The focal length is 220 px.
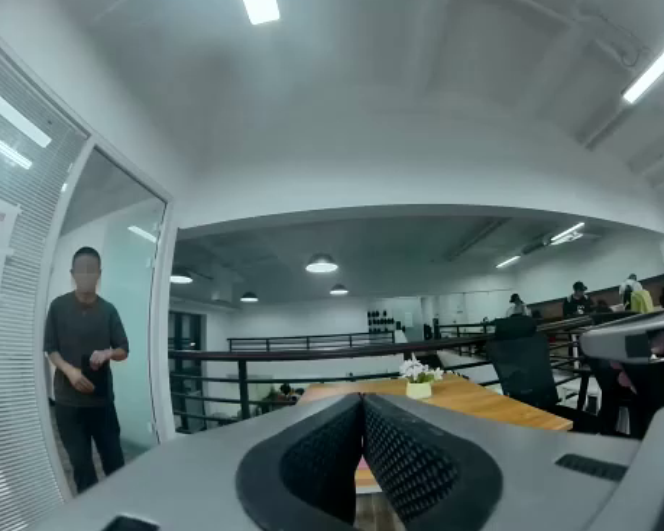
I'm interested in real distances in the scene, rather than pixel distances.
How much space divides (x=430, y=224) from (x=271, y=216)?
14.047 ft

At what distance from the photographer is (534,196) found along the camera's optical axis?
5.927 ft

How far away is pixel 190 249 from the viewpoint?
5.311 m

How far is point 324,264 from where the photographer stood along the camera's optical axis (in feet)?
11.876

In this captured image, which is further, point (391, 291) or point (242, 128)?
point (391, 291)

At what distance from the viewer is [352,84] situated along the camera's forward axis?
2.381 m

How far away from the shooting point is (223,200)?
2151 mm

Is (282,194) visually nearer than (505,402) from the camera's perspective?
No

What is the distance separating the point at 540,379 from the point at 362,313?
6877 millimetres

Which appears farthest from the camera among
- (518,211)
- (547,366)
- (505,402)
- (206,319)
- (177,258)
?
(206,319)

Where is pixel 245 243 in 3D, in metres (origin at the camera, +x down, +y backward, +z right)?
(-0.594, -5.714, -2.303)

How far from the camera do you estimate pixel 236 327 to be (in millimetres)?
7992

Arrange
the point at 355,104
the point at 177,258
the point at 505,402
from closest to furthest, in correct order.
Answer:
the point at 505,402 < the point at 355,104 < the point at 177,258

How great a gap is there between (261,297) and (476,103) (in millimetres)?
7783

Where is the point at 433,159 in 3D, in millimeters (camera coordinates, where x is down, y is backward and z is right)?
(-1123, -2029, 1019)

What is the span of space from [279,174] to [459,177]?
1813 millimetres

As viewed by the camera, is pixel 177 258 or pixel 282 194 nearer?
pixel 282 194

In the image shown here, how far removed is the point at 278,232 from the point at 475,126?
440.9 cm

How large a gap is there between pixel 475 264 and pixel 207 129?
8533mm

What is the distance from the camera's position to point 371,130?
2.207 m

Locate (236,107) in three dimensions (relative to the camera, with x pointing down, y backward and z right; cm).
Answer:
(-199.1, -240.3, -123.2)

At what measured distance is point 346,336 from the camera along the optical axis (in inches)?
299.67

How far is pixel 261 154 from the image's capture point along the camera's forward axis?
2.276 metres
